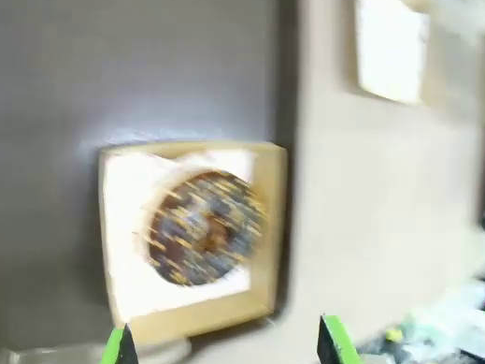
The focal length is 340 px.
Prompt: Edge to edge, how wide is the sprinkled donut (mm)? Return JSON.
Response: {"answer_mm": 91}

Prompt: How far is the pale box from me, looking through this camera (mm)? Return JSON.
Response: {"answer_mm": 333}

